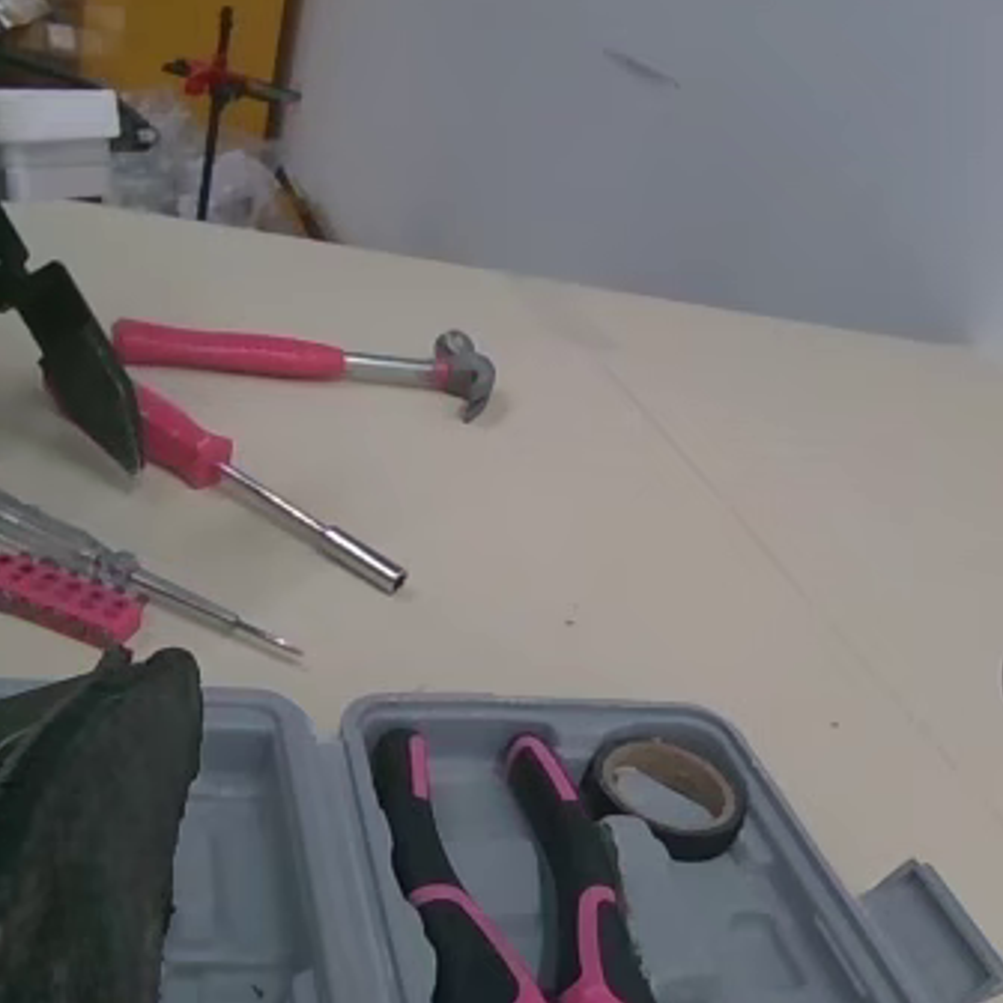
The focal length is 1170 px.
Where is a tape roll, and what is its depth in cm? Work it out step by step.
Location: (622, 762)
Edges: (605, 749), (734, 841)
Apparent size = √((734 - 605)² + (841 - 749)²) = 158 px
True size ≈ 4.3 cm
Distance = focal length × true size / apparent size = 1170 × 4.3 / 158 = 31.8 cm
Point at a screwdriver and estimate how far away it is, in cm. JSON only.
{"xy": [183, 443], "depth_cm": 41.5}
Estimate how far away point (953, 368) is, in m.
0.856
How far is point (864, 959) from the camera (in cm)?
27.4
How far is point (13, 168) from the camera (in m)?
0.297
